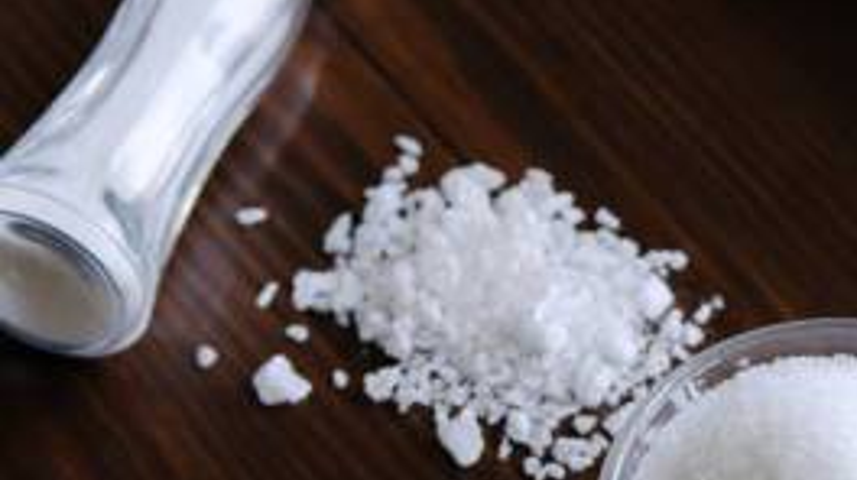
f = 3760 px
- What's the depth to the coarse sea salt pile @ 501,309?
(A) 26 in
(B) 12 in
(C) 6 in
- (A)
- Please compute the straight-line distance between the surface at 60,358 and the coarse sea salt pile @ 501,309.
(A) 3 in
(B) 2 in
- (A)
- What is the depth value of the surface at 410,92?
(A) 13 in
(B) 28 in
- (B)
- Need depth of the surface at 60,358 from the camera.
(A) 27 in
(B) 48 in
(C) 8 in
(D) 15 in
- (A)
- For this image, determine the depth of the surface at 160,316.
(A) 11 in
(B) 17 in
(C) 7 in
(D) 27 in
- (D)
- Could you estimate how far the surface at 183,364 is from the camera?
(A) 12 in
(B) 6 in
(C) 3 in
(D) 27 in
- (D)
